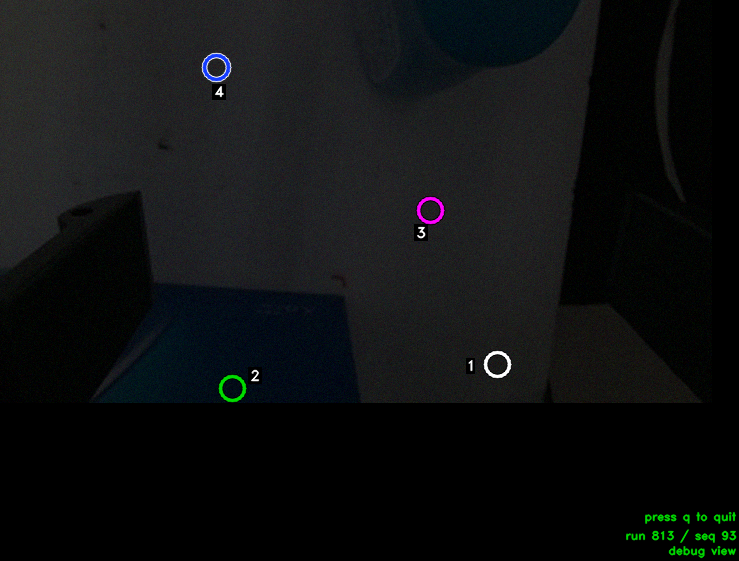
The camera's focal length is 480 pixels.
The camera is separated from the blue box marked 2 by 19.0 centimetres.
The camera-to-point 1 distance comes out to 32.5 centimetres.
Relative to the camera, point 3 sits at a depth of 30.5 centimetres.
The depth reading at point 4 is 28.0 centimetres.
